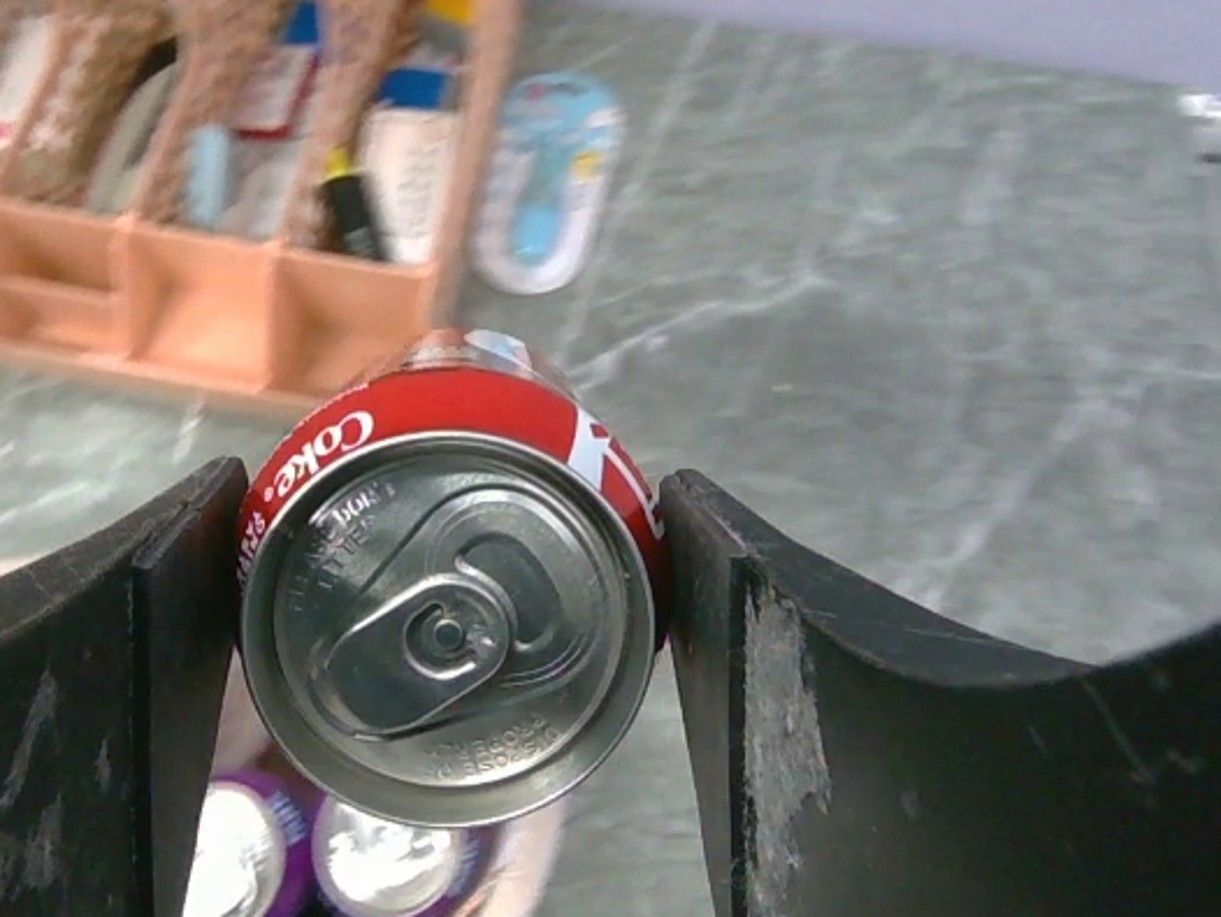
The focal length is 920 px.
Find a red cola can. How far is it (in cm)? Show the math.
Position in the image: (456, 567)
Opposite edges: (314, 415), (586, 777)
Span in pixels = √((586 - 314)² + (777 - 415)²) = 453 px
Real span ≈ 6.1 cm
Depth = focal length · real span / span in pixels = 920 · 6.1 / 453 = 12.4 cm
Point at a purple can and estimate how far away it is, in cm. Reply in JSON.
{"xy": [254, 881], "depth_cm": 33.0}
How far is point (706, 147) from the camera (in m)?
0.596
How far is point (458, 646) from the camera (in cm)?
11.7
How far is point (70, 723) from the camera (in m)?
0.077
